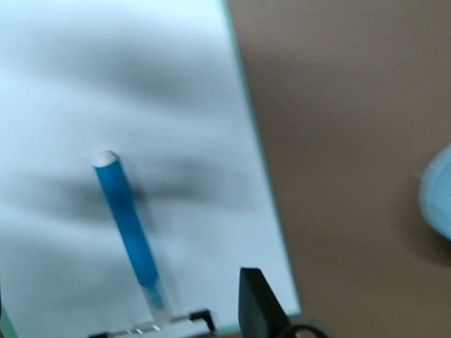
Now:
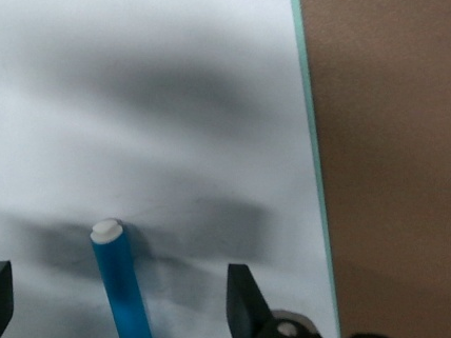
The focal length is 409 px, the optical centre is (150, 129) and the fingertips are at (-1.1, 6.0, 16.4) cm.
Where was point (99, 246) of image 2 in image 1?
[100, 169]
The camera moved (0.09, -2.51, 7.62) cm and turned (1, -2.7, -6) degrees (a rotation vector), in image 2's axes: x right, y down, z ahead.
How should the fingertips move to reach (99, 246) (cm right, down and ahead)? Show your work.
In image 1: (100, 169)
Lens distortion: small
Corrected for the turn = (100, 169) rotated by (-1, 2.7, 6) degrees = (115, 172)
Parallax in y = 172 - 246 = -74 px
Pixels from centre = 172 - 129 = 43 px
Depth = (focal length * move down - pixels from centre * move ahead) / parallax = (409 * (-2.51) - 43 * 7.62) / (-74) = (-1026.59 - 327.66) / (-74) = -1354.25 / (-74) = 18.3 cm
Right of the camera = (x - centre x) * depth / focal length = (99 - 150) * 18.3 / 409 = -2.3 cm
Down from the camera = (y - centre y) * depth / focal length = (246 - 129) * 18.3 / 409 = 5.2 cm
Offset = (right, down, depth) - fingertips = (-2.3, 5.2, 18.3) - (-1.1, 6.0, 16.4) = (-1.2, -0.8, 1.9) cm
Would the fingertips close on that exact spot? no
